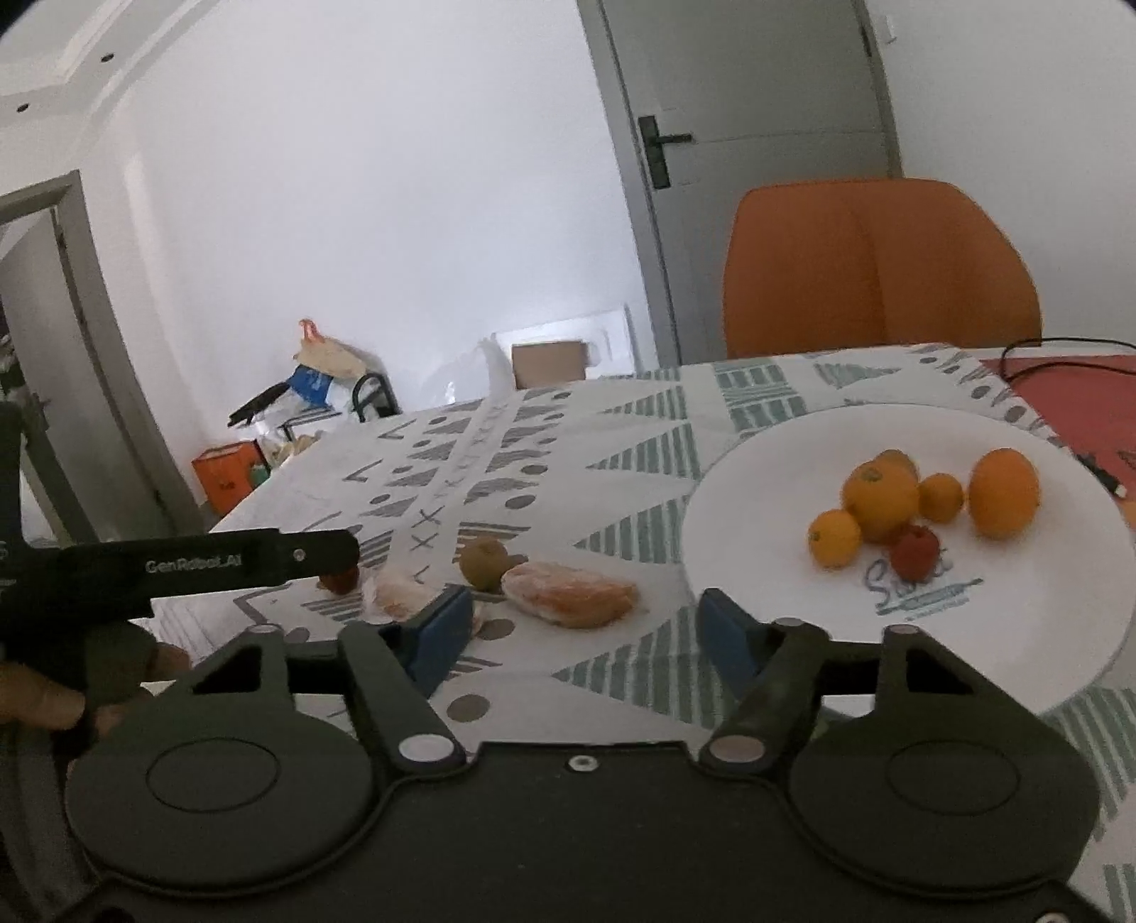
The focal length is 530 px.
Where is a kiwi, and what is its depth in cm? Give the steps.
Location: (485, 562)
Endpoints: (463, 545), (502, 575)
Size in pixels = √((502 − 463)² + (575 − 545)²) = 49 px
Real size ≈ 2.5 cm
Depth = focal length × real size ÷ size in pixels = 530 × 2.5 ÷ 49 = 27.0 cm
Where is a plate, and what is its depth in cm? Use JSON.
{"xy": [768, 524], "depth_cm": 23.1}
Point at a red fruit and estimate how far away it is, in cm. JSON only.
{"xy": [913, 552], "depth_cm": 18.6}
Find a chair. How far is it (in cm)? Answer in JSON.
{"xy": [882, 269], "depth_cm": 60.8}
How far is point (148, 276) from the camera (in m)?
1.768
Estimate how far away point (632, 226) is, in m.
1.469
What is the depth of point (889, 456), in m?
0.232
